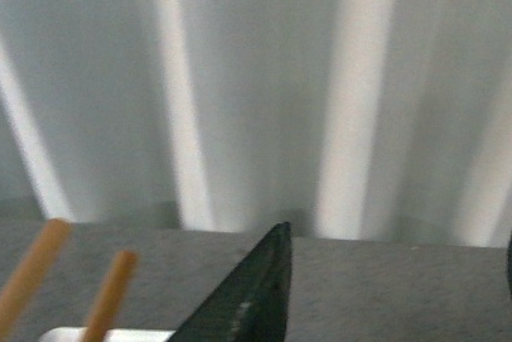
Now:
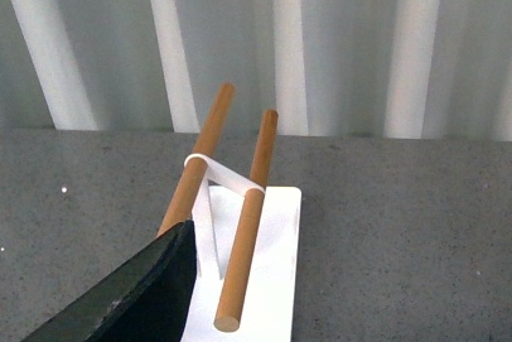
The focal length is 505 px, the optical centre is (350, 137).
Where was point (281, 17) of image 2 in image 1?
[172, 91]
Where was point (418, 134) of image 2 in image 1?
[355, 234]
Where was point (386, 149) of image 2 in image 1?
[309, 253]
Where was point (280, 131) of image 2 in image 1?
[182, 226]
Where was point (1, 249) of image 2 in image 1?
out of view
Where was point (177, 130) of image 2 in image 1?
[46, 218]
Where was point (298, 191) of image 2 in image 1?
hidden
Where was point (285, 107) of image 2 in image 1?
[185, 197]
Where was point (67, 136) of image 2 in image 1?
out of view
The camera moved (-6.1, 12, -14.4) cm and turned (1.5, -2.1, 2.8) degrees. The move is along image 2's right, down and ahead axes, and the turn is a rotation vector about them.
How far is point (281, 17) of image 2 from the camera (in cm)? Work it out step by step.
Same point in image 1: (172, 91)
Lens distortion: small
Without the rotation = (172, 91) rotated by (-1.5, 2.1, -2.8) degrees = (191, 113)
Shift in y = 113 - 17 = 96 px
Pixels from centre = 113 - 137 = -24 px
Depth = (focal length * move down - pixels from centre * move ahead) / shift = (505 * 12 - (-24) * (-14.4)) / 96 = (6060 - 345.6) / 96 = 5714.4 / 96 = 59.5 cm
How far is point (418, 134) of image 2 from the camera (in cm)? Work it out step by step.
Same point in image 1: (355, 234)
Lens distortion: small
Without the rotation = (355, 234) rotated by (-1.5, 2.1, -2.8) degrees = (379, 247)
Shift in y = 247 - 134 = 113 px
Pixels from centre = 247 - 137 = 110 px
Depth = (focal length * move down - pixels from centre * move ahead) / shift = (505 * 12 - 110 * (-14.4)) / 113 = (6060 - (-1584)) / 113 = 7644 / 113 = 67.6 cm
